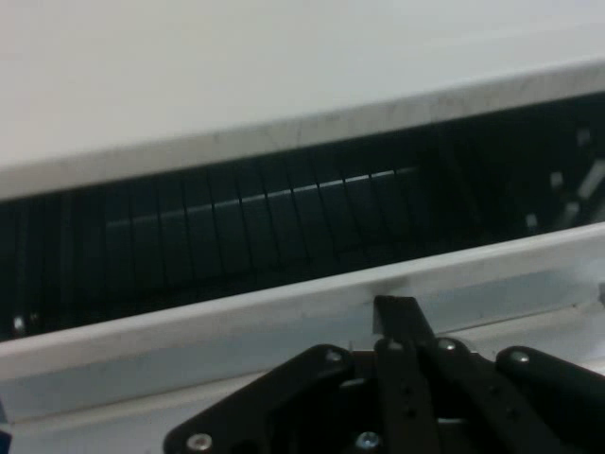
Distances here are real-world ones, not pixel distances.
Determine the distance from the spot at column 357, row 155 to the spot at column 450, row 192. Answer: approximately 9.5 centimetres
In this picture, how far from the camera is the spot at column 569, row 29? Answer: approximately 21.9 centimetres
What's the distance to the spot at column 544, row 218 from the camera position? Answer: approximately 40.7 centimetres
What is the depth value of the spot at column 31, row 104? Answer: approximately 20.3 centimetres
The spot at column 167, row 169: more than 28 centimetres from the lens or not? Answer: no
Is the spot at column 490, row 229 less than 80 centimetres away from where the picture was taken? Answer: yes
